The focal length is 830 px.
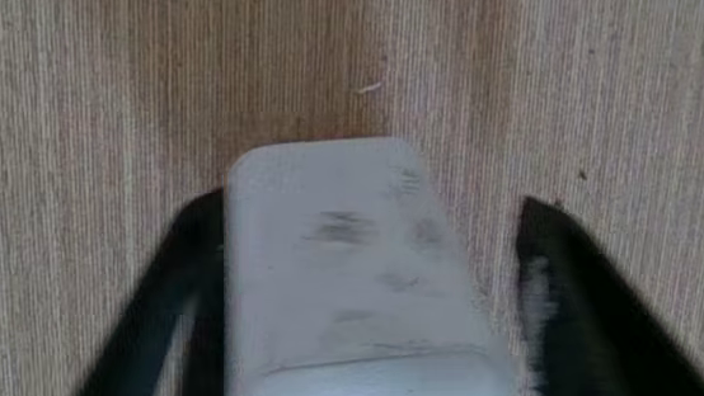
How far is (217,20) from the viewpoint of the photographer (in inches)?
4.82

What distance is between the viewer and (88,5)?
0.120 metres

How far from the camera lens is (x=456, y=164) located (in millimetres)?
133

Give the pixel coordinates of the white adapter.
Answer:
[357,321]

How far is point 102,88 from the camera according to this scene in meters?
0.123

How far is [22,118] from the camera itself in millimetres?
122

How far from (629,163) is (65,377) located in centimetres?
9.9

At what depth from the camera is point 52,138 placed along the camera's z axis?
12.3cm

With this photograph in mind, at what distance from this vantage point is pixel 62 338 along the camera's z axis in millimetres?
131

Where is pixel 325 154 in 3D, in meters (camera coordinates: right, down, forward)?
(-0.004, -0.006, 0.125)

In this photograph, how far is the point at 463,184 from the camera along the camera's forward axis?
0.439 feet

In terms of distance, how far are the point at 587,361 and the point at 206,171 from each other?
0.206 feet

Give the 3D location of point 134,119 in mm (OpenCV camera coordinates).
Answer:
(-33, -12, 124)

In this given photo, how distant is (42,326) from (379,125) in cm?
6.3

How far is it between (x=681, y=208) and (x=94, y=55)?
0.319 ft
